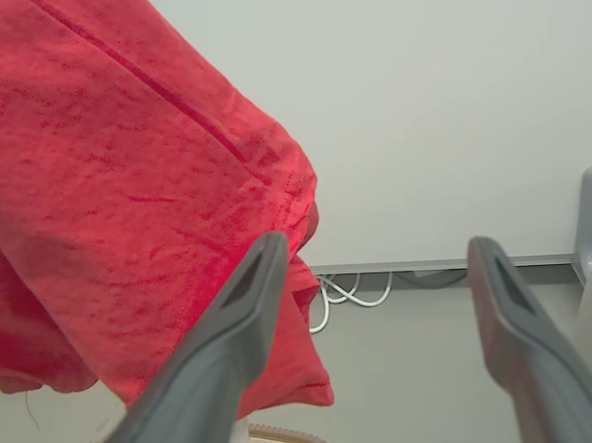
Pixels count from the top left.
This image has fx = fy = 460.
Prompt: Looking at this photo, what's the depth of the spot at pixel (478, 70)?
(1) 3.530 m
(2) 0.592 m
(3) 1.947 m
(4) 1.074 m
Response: (2) 0.592 m

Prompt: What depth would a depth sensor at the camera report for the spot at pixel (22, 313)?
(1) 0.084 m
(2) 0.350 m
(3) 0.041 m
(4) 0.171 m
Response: (4) 0.171 m

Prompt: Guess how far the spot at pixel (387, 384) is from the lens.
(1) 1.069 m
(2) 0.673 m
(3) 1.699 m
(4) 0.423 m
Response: (2) 0.673 m

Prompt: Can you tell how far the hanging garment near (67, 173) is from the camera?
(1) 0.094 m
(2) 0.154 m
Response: (2) 0.154 m

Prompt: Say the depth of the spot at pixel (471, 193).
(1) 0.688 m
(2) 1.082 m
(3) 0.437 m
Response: (1) 0.688 m

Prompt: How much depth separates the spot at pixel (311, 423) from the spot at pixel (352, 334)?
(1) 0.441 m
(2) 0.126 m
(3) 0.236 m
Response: (2) 0.126 m

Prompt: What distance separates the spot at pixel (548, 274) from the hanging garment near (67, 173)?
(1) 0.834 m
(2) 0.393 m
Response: (1) 0.834 m

